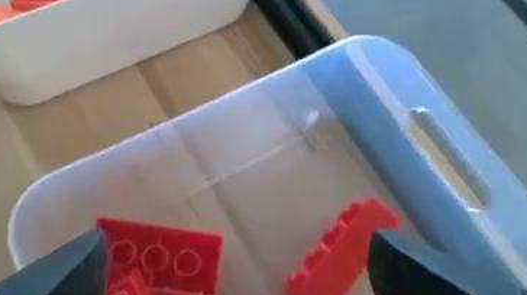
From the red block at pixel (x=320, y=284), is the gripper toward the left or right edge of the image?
left

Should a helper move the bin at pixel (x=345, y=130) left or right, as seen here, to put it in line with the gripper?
left

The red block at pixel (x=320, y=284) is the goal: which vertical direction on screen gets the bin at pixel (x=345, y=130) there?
down

